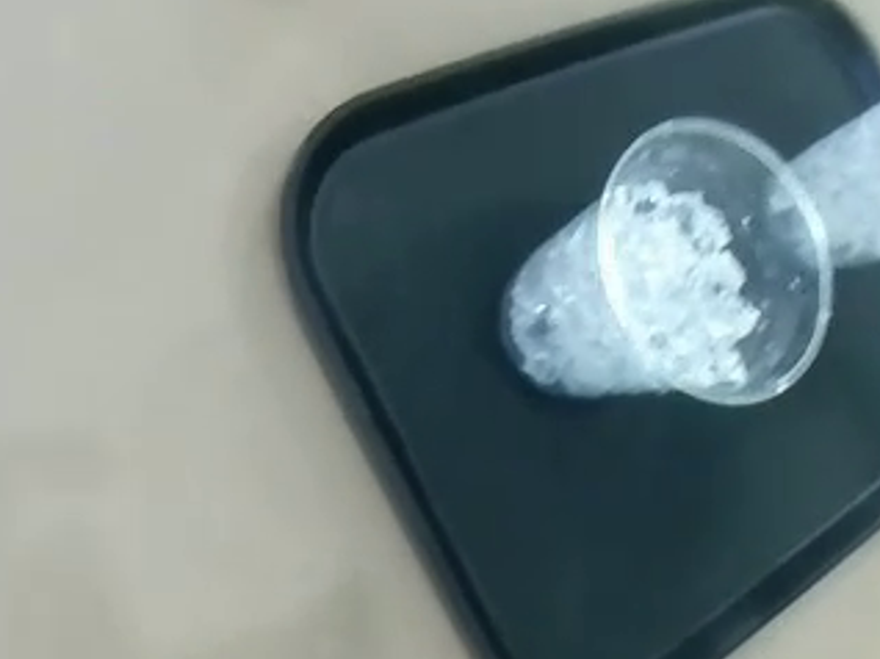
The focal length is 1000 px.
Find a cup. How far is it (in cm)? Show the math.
Pixel: (690, 283)
Endpoints: (534, 254), (827, 266)
Span in the image = √((827 - 534)² + (266 - 254)²) = 293 px
Physical span ≈ 10.6 cm
Distance from the camera = focal length × physical span / span in the image = 1000 × 10.6 / 293 = 36.2 cm
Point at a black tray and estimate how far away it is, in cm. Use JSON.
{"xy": [615, 541], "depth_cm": 42.0}
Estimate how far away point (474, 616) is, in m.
0.375
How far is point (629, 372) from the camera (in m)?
0.339
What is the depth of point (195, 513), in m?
0.339
